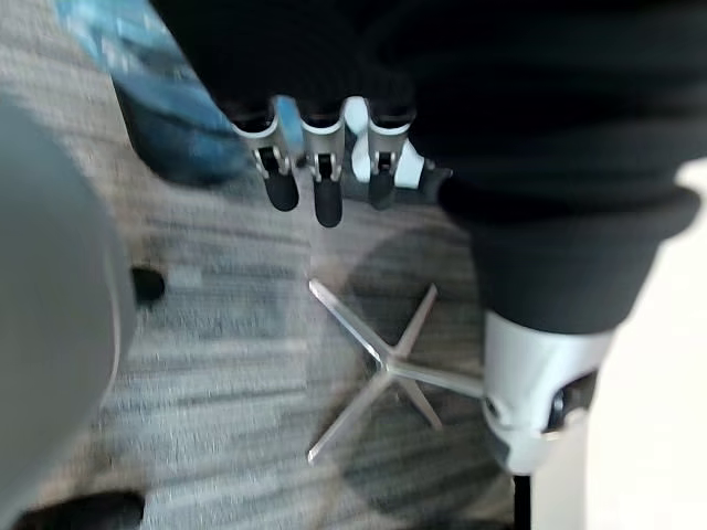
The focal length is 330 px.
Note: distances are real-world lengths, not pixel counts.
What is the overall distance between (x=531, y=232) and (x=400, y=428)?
2.502ft

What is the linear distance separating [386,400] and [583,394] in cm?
69.9

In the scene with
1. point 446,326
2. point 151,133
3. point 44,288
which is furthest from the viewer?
point 446,326

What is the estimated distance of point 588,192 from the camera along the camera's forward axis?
0.157 ft

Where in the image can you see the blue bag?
(165, 123)

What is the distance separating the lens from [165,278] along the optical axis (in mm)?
525

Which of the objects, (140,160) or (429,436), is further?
(429,436)

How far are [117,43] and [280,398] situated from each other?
1.736 feet

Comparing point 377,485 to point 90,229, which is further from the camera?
point 377,485

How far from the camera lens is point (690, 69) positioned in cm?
3.8

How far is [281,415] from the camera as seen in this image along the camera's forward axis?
600mm

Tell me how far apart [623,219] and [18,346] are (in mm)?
216

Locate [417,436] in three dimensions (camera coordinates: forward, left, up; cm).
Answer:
(75.5, -11.6, -36.2)

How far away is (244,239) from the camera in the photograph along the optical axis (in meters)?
0.60

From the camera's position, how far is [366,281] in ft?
2.39

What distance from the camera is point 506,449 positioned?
0.08 meters

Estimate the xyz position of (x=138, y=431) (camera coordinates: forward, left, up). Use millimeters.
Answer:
(489, 329, -227)

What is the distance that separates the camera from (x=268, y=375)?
0.60m
